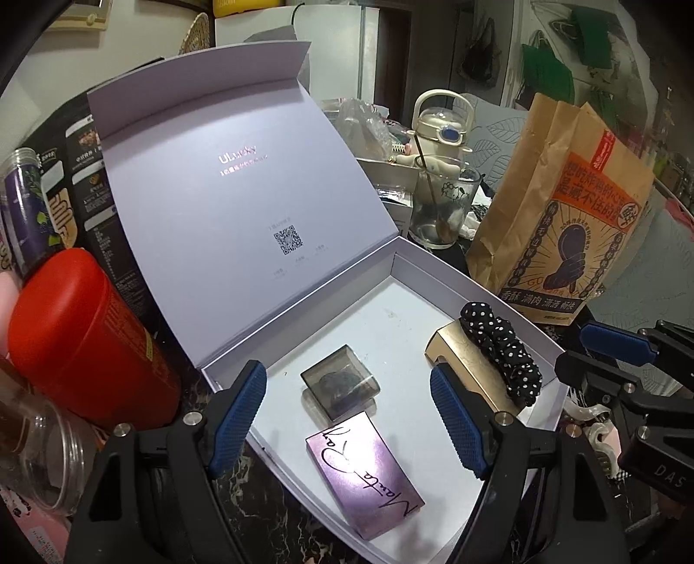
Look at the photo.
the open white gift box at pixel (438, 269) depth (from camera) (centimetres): 25
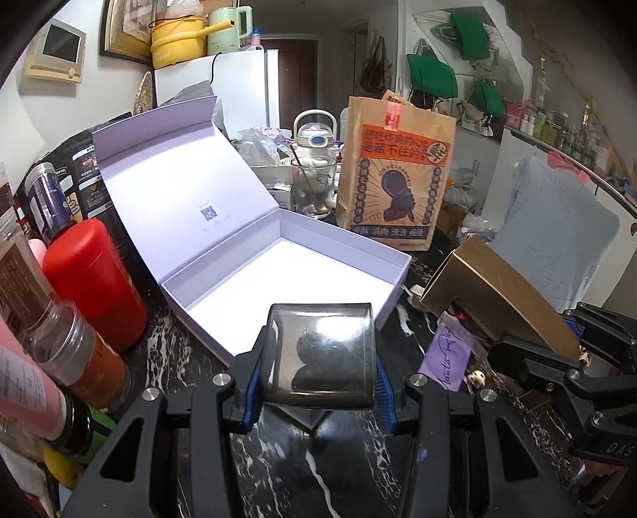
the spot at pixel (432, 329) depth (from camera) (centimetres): 28
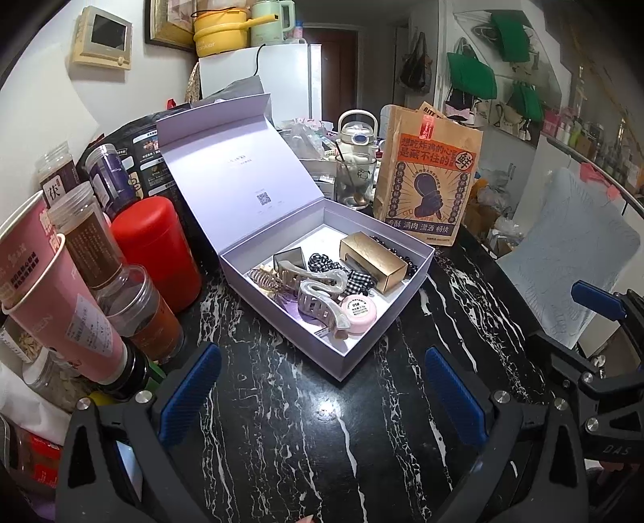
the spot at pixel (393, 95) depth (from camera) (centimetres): 241
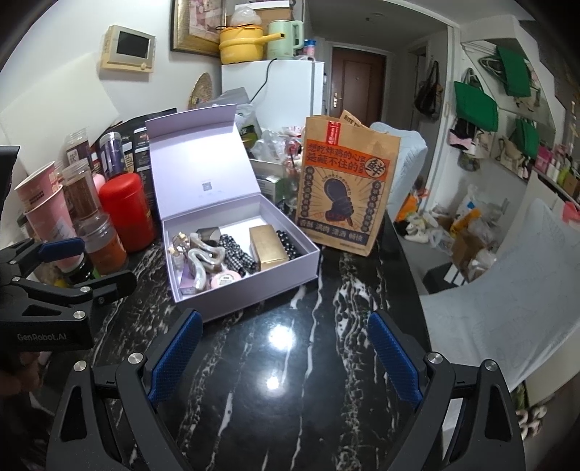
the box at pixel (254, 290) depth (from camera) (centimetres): 31
